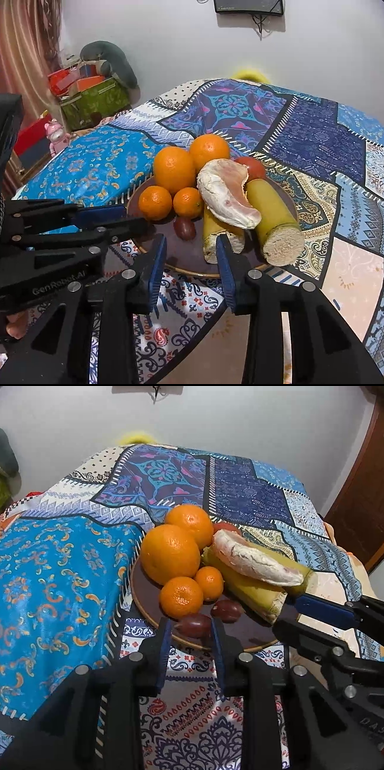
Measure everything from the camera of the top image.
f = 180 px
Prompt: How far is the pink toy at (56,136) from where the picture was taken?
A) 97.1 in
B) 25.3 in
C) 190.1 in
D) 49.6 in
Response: B

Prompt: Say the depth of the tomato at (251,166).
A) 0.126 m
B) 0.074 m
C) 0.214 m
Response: C

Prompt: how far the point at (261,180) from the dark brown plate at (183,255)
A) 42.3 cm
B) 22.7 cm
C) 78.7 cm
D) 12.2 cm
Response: D

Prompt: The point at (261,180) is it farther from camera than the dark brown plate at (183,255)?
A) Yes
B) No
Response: A

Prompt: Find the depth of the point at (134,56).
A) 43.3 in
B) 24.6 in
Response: A

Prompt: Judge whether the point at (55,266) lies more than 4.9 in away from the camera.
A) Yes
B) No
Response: B

